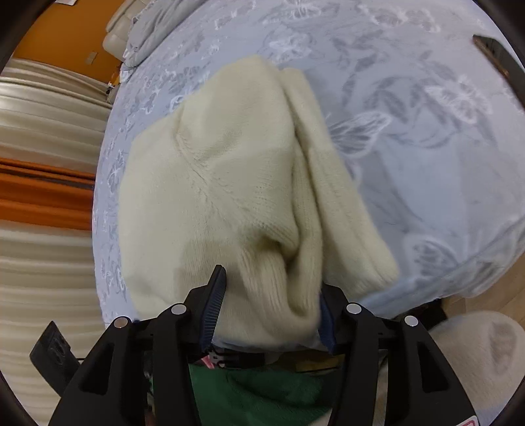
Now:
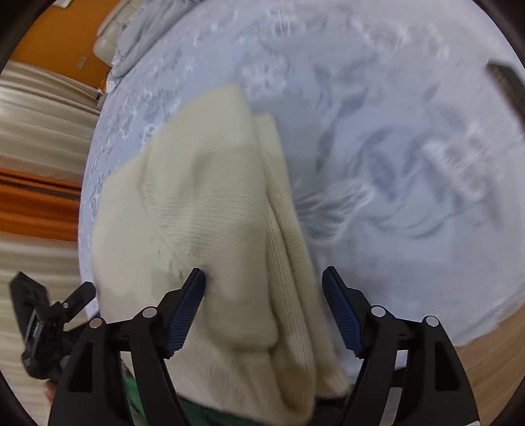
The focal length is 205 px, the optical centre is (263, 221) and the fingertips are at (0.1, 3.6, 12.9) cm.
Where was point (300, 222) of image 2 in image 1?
[334, 142]
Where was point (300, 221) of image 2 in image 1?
[334, 142]
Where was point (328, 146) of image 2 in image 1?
[350, 89]
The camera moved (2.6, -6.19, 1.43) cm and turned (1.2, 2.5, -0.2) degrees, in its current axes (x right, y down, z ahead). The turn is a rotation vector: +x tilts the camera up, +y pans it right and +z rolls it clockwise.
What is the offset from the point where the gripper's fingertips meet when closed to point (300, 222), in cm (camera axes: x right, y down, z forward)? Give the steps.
Match in image 1: (334, 142)
Lens distortion: too large to triangulate
Estimated depth ≈ 14.0 cm
Right of the camera = (x − centre x) × depth / focal length = (300 − 263) × 14.0 / 205 = 2.5 cm
Down from the camera = (y − centre y) × depth / focal length = (222 − 221) × 14.0 / 205 = 0.1 cm
From the fingertips = (right, down, depth) − fingertips = (2.5, 0.1, 14.0) − (0.1, 3.6, 12.9) = (2.4, -3.5, 1.1) cm
Between the fingers? no
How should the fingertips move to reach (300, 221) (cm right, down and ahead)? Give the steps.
Match in image 1: (334, 142)
Lens distortion: too large to triangulate
Estimated depth ≈ 14.0 cm
Right of the camera = (x − centre x) × depth / focal length = (300 − 263) × 14.0 / 205 = 2.5 cm
Down from the camera = (y − centre y) × depth / focal length = (221 − 221) × 14.0 / 205 = 0.0 cm
From the fingertips = (right, down, depth) − fingertips = (2.5, 0.0, 14.0) − (0.1, 3.6, 12.9) = (2.4, -3.6, 1.1) cm
Between the fingers? no
